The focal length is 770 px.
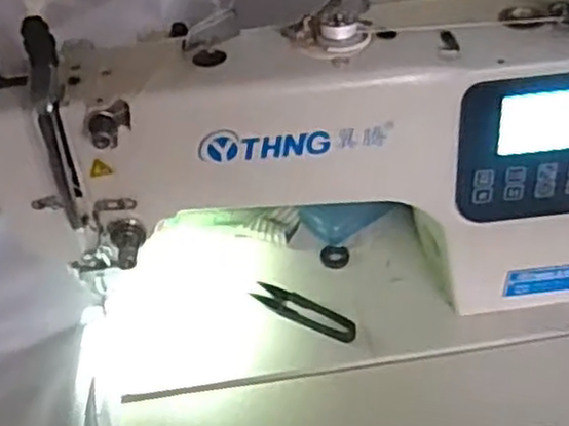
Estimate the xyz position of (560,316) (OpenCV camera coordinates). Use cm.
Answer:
(21.5, 8.1, 60.6)

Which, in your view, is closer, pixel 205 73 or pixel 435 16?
pixel 205 73

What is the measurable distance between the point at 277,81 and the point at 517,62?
14.4cm

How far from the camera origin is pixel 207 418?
557 millimetres

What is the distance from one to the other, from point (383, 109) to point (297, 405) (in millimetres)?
226

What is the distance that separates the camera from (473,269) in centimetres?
61.7

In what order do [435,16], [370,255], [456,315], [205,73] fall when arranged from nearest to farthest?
[205,73], [435,16], [456,315], [370,255]

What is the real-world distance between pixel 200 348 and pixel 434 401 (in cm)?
18.4

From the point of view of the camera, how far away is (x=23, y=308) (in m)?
0.593

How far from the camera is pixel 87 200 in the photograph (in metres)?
0.500

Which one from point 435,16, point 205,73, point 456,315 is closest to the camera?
point 205,73

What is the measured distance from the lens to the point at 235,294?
0.640 m

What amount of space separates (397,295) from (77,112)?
30.4 cm

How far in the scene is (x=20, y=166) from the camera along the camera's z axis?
48.9cm

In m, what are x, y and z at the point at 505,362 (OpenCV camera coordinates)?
(0.159, 0.108, 0.556)

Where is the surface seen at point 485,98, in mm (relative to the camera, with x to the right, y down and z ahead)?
(124, -71, 477)

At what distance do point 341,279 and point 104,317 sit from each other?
19.8cm

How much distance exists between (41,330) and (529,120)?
15.25 inches

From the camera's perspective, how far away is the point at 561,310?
0.609 m

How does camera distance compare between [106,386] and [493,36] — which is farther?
[106,386]

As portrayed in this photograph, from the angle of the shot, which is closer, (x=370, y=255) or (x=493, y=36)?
(x=493, y=36)

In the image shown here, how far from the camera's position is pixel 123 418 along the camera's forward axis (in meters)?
0.549

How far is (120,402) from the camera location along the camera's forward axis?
560 millimetres
